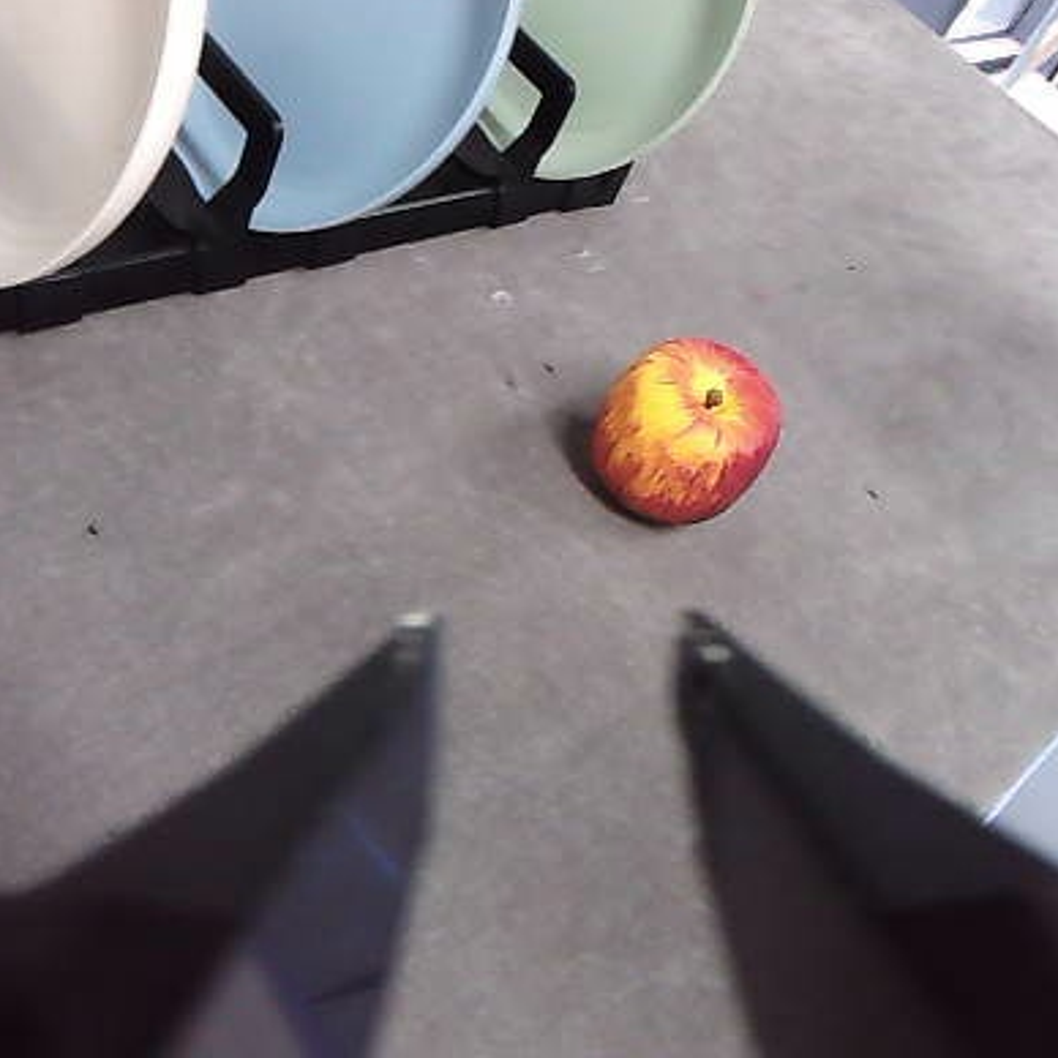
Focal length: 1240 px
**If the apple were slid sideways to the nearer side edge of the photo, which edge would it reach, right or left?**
Right

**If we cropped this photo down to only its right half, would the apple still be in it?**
Yes

